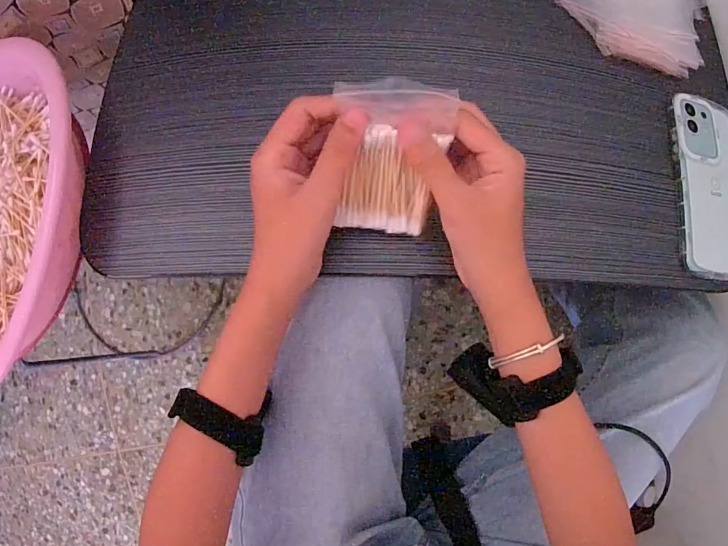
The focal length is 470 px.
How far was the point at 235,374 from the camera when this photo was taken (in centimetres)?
27.9

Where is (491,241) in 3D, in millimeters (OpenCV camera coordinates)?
(75, -19, 269)

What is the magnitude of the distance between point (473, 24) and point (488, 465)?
1.397 feet

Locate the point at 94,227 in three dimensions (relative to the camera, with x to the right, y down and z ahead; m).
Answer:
(-0.219, -0.043, 0.329)

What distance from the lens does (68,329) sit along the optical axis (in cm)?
82.3

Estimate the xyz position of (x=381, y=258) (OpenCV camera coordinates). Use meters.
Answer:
(0.012, -0.010, 0.323)

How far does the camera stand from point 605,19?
32.3cm

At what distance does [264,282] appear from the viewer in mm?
275

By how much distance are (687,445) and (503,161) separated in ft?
1.812

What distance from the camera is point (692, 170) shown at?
31.6cm

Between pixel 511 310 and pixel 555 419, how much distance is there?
0.264 ft

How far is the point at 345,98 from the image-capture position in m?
0.252

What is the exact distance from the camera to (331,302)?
33.3 centimetres

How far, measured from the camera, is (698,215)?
31.4cm

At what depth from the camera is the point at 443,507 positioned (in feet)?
1.388
